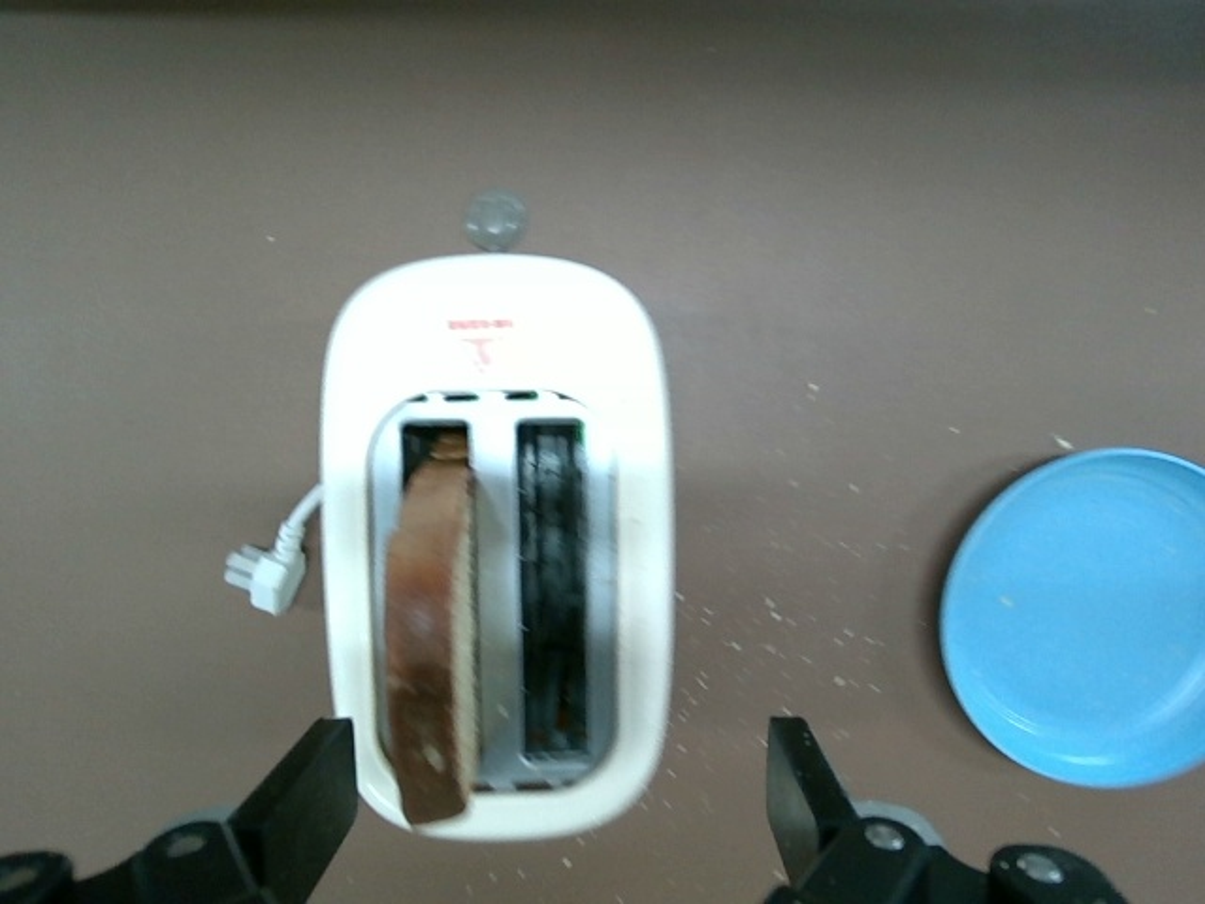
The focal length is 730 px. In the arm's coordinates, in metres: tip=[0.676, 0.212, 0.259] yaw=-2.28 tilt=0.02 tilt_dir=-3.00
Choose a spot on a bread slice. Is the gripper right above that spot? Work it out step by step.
Bread slice: at (428, 565)
Going straight down, the gripper lands at: (577, 599)
Gap right in the image ≈ -0.038 m
Gap up in the image ≈ 0.031 m
Image right, in the arm's axes = (cos(yaw), sin(yaw)) = (cos(-2.28), sin(-2.28)) = (-0.651, -0.759)
Image up, in the arm's axes = (-sin(yaw), cos(yaw)) = (0.759, -0.651)
Move = gap right · image right + gap up · image up = -0.038 · (-0.651, -0.759) + 0.031 · (0.759, -0.651) = (0.048, 0.009) m
New position = tip + move = (0.676, 0.212) + (0.048, 0.009) = (0.724, 0.221) m
Distance to move = √(0.048² + 0.009²) = 0.049 m
Lined up (within 0.02 m)? 0.049 ≥ 0.02, so no
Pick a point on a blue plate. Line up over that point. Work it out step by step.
Blue plate: at (1074, 607)
Going straight down, the gripper lands at: (577, 599)
Gap right in the image ≈ 0.291 m
Gap up in the image ≈ -0.059 m
Image right, in the arm's axes = (cos(yaw), sin(yaw)) = (cos(-2.28), sin(-2.28)) = (-0.651, -0.759)
Image up, in the arm's axes = (-sin(yaw), cos(yaw)) = (0.759, -0.651)
Move = gap right · image right + gap up · image up = 0.291 · (-0.651, -0.759) + (-0.059) · (0.759, -0.651) = (-0.234, -0.182) m
New position = tip + move = (0.676, 0.212) + (-0.234, -0.182) = (0.442, 0.030) m
Distance to move = √((-0.234)² + (-0.182)²) = 0.296 m
Lined up before the move (within 0.02 m)? 0.296 ≥ 0.02, so no
